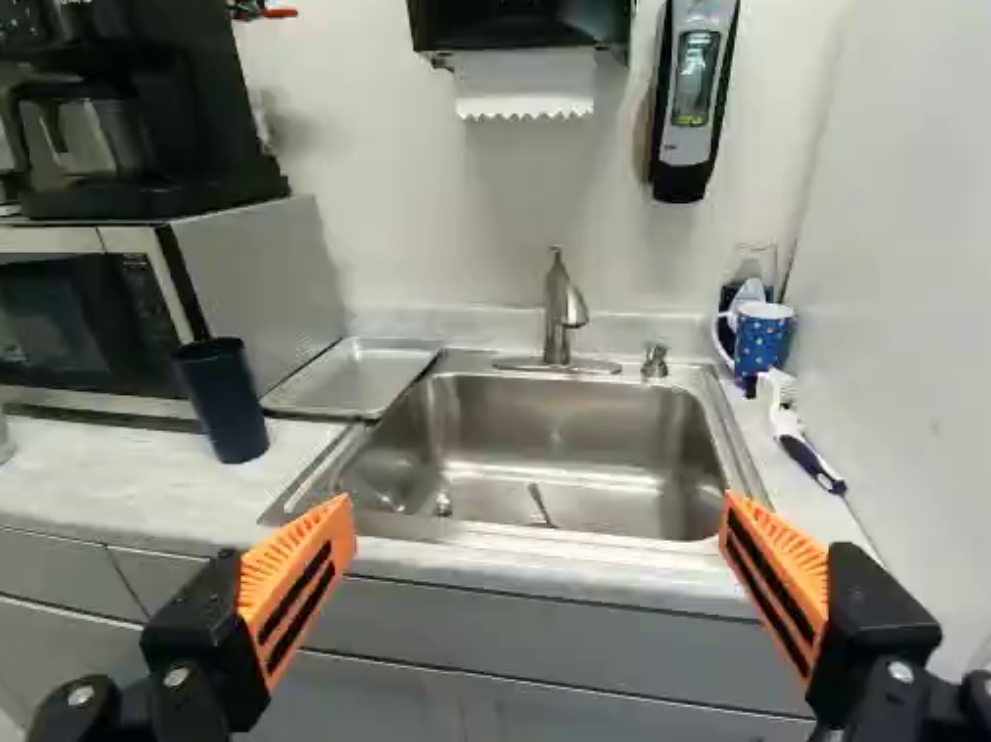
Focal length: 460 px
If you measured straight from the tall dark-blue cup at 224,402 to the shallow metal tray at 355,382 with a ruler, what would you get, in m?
0.284 meters

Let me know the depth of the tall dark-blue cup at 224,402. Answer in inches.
24.3 inches

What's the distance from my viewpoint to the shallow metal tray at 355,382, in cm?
89.0 centimeters

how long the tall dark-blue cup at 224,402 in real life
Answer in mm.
183 millimeters

